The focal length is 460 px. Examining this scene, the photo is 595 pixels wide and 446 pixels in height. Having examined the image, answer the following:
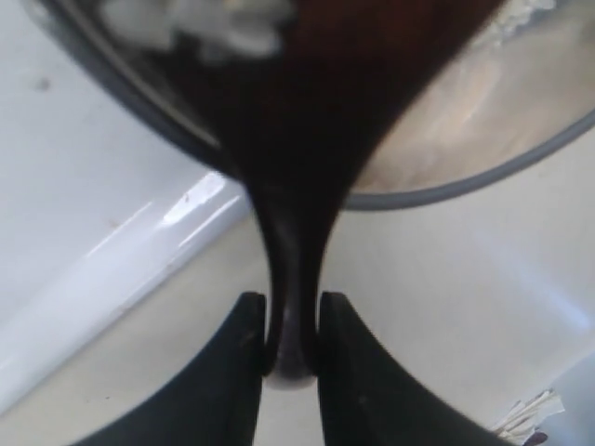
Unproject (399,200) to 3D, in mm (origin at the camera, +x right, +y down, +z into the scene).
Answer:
(44, -2, 194)

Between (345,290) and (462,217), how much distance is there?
2.69 inches

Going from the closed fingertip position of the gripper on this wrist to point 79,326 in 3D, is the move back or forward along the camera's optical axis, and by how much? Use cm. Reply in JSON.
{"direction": "forward", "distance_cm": 3.3}

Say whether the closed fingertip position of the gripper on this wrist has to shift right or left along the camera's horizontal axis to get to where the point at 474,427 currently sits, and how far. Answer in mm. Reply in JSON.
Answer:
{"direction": "right", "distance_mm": 25}

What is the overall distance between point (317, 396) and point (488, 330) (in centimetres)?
14.4

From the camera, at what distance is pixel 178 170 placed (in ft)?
0.439

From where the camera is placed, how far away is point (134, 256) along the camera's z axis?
14.6 centimetres

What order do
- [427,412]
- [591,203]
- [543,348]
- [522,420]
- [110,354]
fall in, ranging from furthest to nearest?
1. [522,420]
2. [543,348]
3. [591,203]
4. [110,354]
5. [427,412]

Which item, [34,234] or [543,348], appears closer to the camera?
[34,234]

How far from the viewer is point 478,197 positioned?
0.222 metres

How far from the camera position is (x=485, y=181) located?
213 millimetres

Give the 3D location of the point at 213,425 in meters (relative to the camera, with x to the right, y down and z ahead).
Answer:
(-0.011, 0.030, 0.063)

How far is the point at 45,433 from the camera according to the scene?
0.597 ft

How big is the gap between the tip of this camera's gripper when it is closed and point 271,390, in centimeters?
14.5

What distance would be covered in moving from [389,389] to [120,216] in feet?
0.309

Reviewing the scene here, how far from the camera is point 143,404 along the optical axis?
69mm

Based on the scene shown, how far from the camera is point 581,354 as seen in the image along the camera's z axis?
19.76 inches

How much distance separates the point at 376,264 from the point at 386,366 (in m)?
0.137

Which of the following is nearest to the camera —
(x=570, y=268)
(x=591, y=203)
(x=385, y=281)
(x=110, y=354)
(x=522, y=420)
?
(x=110, y=354)

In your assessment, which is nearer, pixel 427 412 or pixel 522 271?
pixel 427 412

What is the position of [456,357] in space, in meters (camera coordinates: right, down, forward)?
(0.118, 0.113, 0.340)

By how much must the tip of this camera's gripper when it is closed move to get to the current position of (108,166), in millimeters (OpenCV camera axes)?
(-50, -42, 5)

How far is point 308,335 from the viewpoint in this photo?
0.111m

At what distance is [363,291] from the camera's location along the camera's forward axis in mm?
226

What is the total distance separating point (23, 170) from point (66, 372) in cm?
8.7

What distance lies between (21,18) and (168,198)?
59mm

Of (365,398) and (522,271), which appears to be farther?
(522,271)
